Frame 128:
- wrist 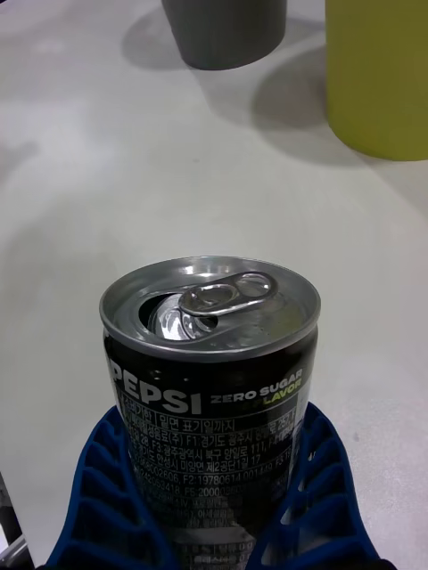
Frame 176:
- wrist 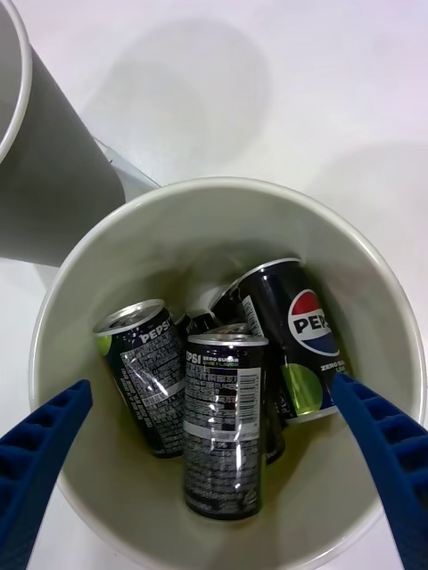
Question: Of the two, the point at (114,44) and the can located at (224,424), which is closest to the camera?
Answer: can located at (224,424)

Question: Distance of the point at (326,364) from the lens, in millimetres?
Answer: 231

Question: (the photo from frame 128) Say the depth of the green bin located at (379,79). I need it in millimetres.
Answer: 281

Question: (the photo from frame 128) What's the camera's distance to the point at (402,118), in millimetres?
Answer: 297

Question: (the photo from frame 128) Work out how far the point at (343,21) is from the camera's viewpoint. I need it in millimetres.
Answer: 275

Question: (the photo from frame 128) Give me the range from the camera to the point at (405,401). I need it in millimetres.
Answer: 234

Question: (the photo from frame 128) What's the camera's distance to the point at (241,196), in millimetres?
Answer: 353

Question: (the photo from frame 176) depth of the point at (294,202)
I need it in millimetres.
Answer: 208

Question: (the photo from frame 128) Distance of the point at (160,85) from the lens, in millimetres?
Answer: 485

